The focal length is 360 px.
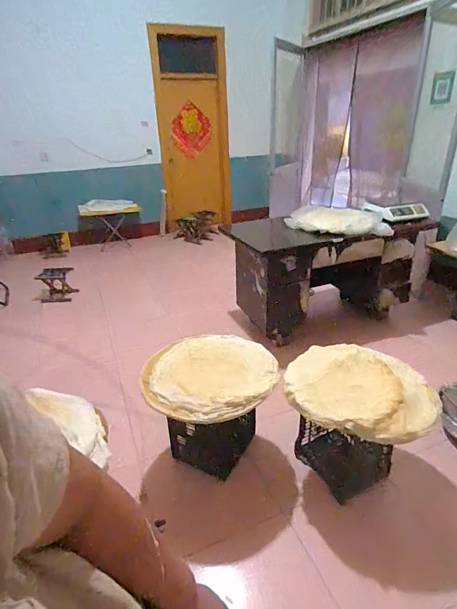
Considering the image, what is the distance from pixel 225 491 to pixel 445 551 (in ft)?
3.346

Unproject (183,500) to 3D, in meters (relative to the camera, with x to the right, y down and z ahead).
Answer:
(-0.190, 0.835, 1.552)

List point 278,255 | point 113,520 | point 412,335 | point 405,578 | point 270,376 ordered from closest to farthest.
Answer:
point 113,520, point 270,376, point 405,578, point 278,255, point 412,335

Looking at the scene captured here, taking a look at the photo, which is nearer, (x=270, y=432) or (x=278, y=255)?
(x=270, y=432)

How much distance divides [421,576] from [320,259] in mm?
1701

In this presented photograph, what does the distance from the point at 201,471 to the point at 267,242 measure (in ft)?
4.571

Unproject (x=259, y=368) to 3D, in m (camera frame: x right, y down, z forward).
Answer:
(0.132, 0.274, 1.557)

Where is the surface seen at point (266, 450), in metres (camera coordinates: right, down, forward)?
(0.173, 0.664, 1.650)

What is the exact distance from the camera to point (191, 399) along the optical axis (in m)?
1.326

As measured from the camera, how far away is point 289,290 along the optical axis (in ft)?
8.968

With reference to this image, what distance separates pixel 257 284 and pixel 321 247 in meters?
0.506

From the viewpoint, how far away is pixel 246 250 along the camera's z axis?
2.392 metres

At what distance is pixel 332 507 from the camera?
1.551 metres

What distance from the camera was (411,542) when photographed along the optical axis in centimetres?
170.5

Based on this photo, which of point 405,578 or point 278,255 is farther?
point 278,255

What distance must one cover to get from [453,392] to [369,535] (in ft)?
2.728

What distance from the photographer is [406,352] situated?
2620mm

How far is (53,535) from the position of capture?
1.120 feet

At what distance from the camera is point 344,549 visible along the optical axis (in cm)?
183.6

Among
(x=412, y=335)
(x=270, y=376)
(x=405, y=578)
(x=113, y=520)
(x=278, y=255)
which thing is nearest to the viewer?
(x=113, y=520)

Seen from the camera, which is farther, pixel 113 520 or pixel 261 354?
pixel 261 354

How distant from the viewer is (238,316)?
2.839m

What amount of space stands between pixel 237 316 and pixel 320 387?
1.436 meters
